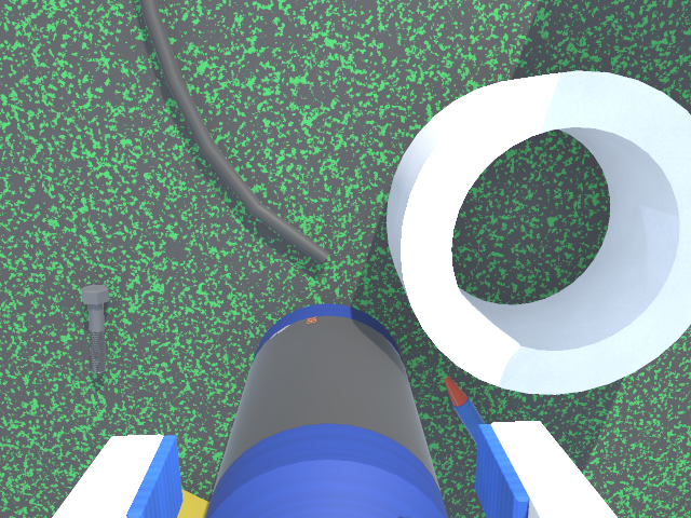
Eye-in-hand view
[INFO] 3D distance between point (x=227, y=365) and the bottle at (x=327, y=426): 4.3 inches
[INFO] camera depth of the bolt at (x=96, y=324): 9.2 inches
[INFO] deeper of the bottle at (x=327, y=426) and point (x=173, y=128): Point (x=173, y=128)
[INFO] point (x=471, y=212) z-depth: 9.2 inches
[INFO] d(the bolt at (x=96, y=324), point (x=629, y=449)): 9.6 inches
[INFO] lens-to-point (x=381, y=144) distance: 8.9 inches
